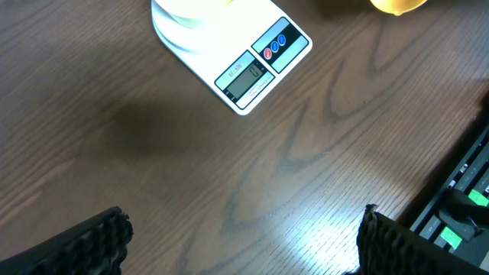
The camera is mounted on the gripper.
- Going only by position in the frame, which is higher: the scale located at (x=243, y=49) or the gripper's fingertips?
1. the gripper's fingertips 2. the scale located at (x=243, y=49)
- 2
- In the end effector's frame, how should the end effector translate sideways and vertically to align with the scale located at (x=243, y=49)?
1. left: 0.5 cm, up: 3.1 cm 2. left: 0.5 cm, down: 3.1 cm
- 1
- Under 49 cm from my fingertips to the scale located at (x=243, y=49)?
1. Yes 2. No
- 1
